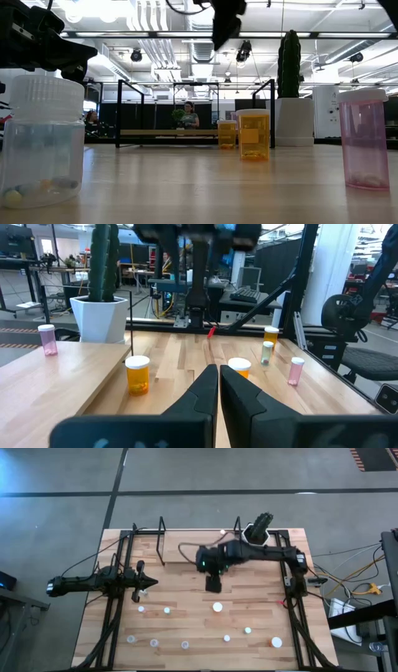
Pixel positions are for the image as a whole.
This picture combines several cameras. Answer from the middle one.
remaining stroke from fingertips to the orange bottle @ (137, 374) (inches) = 10.2
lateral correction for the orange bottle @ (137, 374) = left
